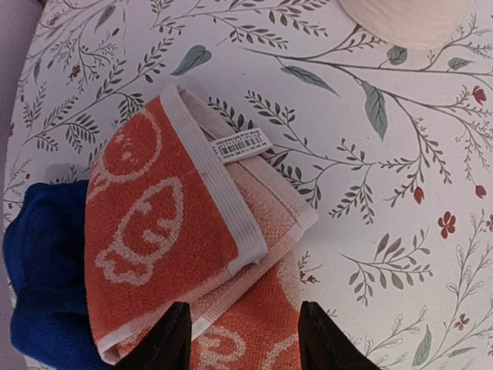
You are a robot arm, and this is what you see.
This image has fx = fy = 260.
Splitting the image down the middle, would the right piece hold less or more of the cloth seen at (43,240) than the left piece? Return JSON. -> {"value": "less"}
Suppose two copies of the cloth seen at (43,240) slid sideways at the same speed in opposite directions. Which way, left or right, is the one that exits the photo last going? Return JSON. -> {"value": "right"}
